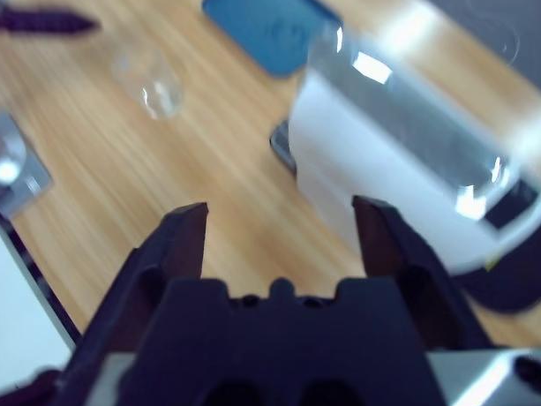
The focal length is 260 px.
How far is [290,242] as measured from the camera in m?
0.389

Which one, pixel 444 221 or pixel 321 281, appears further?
pixel 321 281

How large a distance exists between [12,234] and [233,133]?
1.311 feet

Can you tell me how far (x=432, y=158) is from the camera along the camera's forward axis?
0.591 feet

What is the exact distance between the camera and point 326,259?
0.379 meters

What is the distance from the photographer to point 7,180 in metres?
0.444

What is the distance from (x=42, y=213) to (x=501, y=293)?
605mm

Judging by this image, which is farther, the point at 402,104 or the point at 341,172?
the point at 341,172

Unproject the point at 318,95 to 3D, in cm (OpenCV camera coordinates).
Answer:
(3.7, -8.4, 20.9)

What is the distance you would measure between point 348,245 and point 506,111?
348 millimetres

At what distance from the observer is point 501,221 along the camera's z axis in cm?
16.4

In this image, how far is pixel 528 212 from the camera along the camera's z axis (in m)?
0.161

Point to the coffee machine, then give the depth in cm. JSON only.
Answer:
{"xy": [406, 160], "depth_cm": 18.6}

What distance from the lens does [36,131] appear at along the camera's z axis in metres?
0.473

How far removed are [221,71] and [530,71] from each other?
1.625m

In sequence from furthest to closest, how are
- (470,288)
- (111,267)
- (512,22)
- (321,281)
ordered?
(512,22) > (111,267) > (321,281) > (470,288)

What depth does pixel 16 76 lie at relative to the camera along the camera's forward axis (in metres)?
0.509

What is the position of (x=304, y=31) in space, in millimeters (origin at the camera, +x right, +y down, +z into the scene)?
(62, -305, 480)
